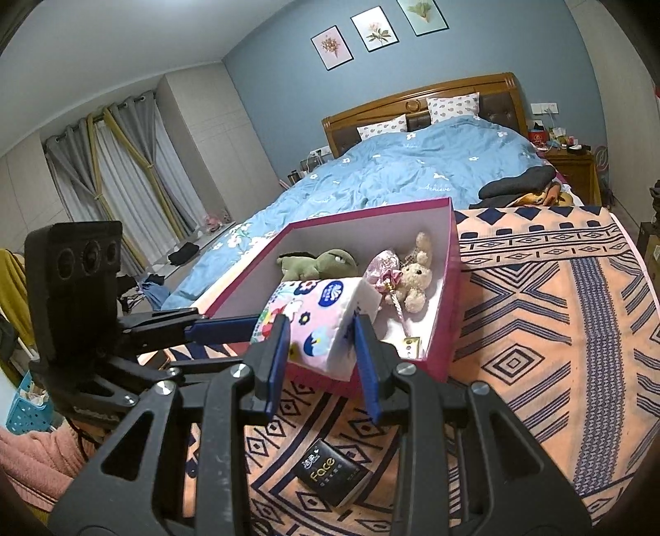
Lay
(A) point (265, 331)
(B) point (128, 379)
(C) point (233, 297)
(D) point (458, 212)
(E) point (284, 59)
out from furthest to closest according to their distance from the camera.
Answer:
1. (E) point (284, 59)
2. (D) point (458, 212)
3. (C) point (233, 297)
4. (A) point (265, 331)
5. (B) point (128, 379)

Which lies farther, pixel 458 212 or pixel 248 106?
pixel 248 106

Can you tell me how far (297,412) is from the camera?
0.25m

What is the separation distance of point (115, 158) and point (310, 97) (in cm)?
201.7

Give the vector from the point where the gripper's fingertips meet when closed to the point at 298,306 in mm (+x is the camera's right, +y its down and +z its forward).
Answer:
(-13, -11, 4)

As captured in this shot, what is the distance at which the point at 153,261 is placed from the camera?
2142 millimetres

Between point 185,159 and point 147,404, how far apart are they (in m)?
2.79

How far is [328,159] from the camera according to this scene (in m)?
2.35

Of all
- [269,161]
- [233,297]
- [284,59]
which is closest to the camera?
[233,297]

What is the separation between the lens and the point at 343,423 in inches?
8.53

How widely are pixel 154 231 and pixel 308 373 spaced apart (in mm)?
2536

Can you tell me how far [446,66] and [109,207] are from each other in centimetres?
310.8

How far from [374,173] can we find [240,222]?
173.9 centimetres

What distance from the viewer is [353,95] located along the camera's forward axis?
1878 mm

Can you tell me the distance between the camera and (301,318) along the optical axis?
126 mm

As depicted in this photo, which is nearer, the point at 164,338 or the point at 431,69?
the point at 164,338

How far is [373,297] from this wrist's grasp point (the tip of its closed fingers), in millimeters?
31

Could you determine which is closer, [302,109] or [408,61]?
[408,61]

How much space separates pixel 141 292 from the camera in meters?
1.73

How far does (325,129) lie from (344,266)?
2166 millimetres

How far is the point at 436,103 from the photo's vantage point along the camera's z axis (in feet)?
4.65

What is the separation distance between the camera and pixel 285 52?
1.85 meters

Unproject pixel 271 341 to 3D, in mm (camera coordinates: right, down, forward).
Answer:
(-19, 32, 93)

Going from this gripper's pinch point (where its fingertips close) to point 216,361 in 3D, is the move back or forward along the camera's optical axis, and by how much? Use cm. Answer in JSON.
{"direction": "back", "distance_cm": 2.4}

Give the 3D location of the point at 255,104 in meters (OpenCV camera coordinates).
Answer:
(-0.719, -1.727, 2.407)

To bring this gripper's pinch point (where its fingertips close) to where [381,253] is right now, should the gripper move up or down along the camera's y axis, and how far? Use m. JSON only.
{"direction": "up", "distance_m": 0.044}

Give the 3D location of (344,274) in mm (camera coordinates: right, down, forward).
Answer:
(37, 23, 377)
